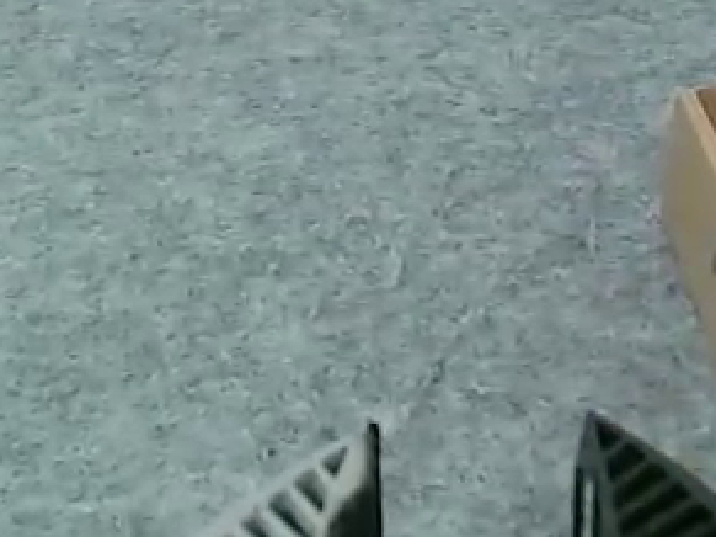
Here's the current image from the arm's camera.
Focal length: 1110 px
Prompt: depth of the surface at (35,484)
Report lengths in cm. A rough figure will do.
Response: Around 32 cm.

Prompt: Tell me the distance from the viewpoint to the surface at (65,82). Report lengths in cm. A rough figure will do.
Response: Around 45 cm.

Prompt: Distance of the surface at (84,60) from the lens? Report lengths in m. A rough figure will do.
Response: Around 0.46 m.

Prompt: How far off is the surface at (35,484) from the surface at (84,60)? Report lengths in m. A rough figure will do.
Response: Around 0.20 m.

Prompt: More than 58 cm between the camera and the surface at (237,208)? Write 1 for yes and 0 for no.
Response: 0

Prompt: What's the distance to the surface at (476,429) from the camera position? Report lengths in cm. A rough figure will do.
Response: Around 32 cm.

